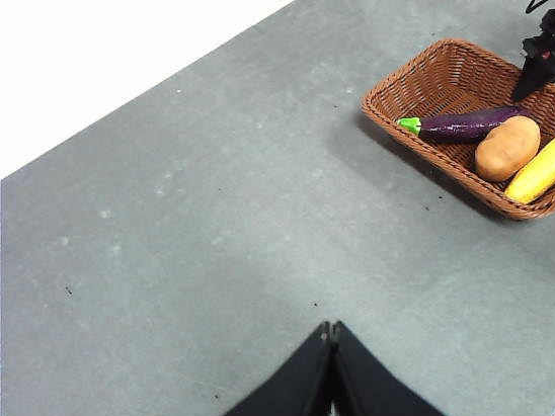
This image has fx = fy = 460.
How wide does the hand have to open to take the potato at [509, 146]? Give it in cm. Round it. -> The potato at [509, 146] is roughly 6 cm across.
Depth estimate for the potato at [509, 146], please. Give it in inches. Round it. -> The potato at [509, 146] sits 21 in from the camera.
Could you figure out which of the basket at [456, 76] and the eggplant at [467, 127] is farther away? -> Between the eggplant at [467, 127] and the basket at [456, 76], the one that lies farther from the camera is the basket.
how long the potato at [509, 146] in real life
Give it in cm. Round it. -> Measured along its longest side, the potato at [509, 146] is about 9 cm.
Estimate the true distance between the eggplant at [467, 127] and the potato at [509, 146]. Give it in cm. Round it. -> The Euclidean distance from the eggplant at [467, 127] to the potato at [509, 146] measures 7 cm.
